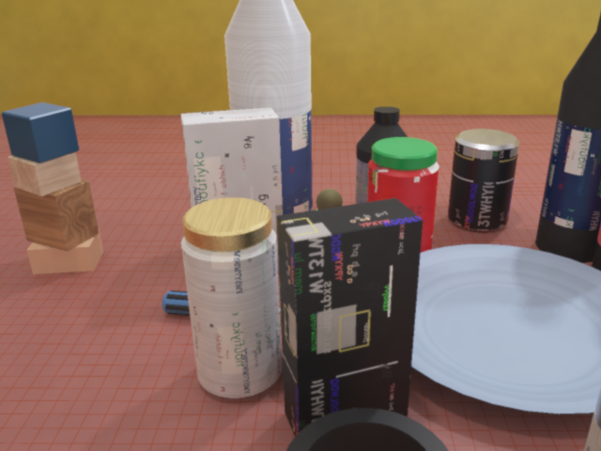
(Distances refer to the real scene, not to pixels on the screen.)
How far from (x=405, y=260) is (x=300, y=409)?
0.123m

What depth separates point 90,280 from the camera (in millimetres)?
618

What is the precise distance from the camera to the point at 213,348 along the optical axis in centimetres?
42.7

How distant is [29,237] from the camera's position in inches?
24.88

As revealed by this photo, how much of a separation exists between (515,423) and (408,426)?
0.367 feet

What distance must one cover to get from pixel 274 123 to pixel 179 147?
0.502 metres

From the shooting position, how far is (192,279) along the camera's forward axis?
0.411 m

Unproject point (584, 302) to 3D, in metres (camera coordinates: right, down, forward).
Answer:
(0.270, 0.073, 0.543)

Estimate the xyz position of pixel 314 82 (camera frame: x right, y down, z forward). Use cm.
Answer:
(2.8, -28.7, 116.6)

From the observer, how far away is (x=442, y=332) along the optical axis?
1.687 ft

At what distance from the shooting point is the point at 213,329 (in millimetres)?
419

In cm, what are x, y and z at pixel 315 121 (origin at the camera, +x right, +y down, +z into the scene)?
(3.1, -20.5, 115.0)

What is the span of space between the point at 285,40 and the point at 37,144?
0.256 metres

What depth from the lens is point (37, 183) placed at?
0.577 metres

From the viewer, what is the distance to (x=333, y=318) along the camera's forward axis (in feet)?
1.200

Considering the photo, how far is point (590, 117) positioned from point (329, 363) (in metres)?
0.379

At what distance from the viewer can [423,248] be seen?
611 mm
